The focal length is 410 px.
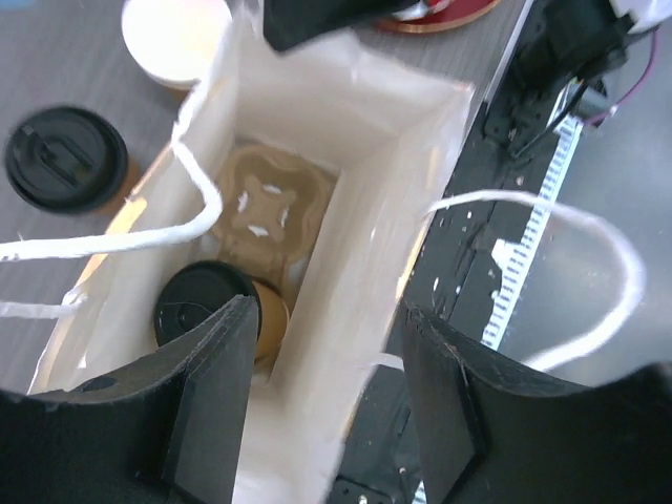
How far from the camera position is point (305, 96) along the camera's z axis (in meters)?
0.258

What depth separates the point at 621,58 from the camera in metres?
0.370

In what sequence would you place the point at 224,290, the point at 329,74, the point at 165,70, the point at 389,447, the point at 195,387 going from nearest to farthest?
1. the point at 195,387
2. the point at 329,74
3. the point at 224,290
4. the point at 165,70
5. the point at 389,447

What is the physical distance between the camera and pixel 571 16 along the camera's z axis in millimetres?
365

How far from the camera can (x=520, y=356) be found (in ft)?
1.544

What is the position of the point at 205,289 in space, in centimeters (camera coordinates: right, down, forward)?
(-9.3, 2.5, 29.0)

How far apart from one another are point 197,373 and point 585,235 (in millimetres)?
525

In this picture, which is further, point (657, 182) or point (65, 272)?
point (657, 182)

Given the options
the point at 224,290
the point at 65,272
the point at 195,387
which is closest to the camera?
the point at 195,387

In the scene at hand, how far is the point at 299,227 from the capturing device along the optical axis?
0.404 meters

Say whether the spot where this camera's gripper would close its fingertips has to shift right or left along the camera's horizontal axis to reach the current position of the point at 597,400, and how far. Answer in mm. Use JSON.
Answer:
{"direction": "right", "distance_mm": 30}

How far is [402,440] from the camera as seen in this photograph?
1.460 ft

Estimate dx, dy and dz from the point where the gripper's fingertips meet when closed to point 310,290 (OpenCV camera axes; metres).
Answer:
(-0.021, 0.015, 0.227)

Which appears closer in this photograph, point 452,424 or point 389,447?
point 452,424

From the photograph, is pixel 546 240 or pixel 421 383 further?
pixel 546 240

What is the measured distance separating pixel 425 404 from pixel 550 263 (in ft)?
1.444

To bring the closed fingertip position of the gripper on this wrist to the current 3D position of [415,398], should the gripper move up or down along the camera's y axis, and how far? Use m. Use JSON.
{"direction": "down", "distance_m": 0.024}

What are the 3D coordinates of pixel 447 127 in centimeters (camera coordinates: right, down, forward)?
(5.4, -6.2, 20.0)

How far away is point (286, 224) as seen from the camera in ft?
1.329

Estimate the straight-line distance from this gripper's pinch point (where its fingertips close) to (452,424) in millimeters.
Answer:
72

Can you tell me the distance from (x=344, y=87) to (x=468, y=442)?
0.204m

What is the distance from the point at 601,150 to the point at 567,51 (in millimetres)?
174

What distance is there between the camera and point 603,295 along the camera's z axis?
0.490 meters

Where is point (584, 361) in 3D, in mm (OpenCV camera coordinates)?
(292, 127, 481)

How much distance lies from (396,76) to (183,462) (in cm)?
19.1

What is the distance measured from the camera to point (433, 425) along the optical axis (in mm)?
101

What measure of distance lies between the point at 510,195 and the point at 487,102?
0.375ft
